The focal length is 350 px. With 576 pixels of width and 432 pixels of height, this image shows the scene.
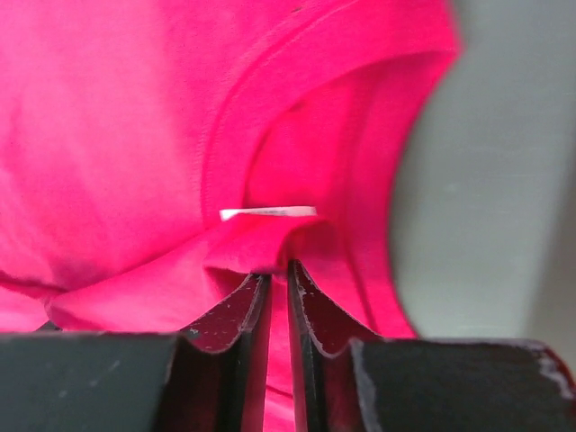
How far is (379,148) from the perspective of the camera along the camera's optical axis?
4.83 inches

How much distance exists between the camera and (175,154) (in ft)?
0.510

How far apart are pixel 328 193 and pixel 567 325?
100 millimetres

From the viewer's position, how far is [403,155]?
0.122 metres

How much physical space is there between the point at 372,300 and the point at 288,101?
0.292ft

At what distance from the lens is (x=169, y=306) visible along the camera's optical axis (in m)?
0.196

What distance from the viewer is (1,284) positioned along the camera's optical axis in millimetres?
259

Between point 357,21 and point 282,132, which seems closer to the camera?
point 357,21

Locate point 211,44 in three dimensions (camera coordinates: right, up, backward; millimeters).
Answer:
(-28, 63, -127)

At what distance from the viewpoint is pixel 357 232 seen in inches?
5.50

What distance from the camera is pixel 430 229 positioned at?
130mm

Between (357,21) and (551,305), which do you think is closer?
(357,21)

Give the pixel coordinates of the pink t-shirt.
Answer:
(117, 135)

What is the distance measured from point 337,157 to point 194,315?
122mm

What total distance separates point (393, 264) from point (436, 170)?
1.65 inches

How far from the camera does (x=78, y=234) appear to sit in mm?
208

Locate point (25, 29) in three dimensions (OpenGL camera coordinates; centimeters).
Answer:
(-11.7, 8.5, -15.5)
